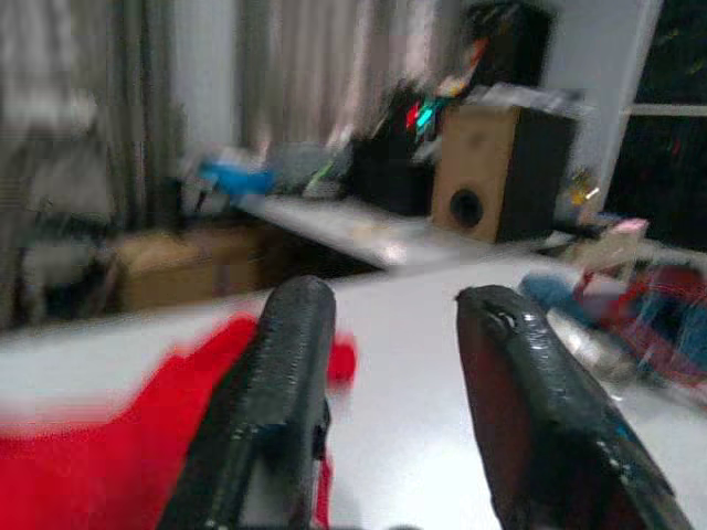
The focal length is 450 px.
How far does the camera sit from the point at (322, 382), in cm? Approximately 7.2 centimeters.
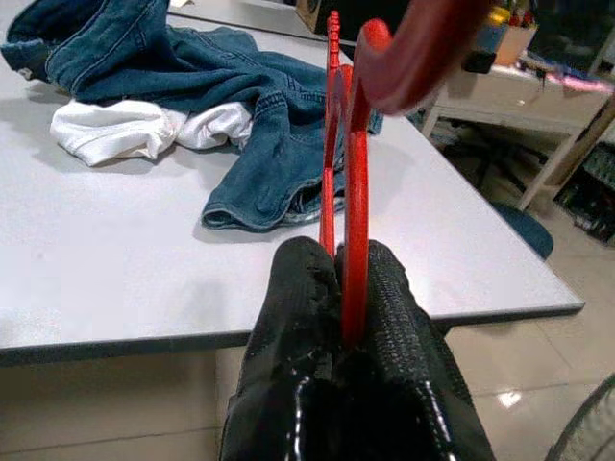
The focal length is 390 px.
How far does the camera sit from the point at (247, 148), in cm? Approximately 31.6 centimeters.
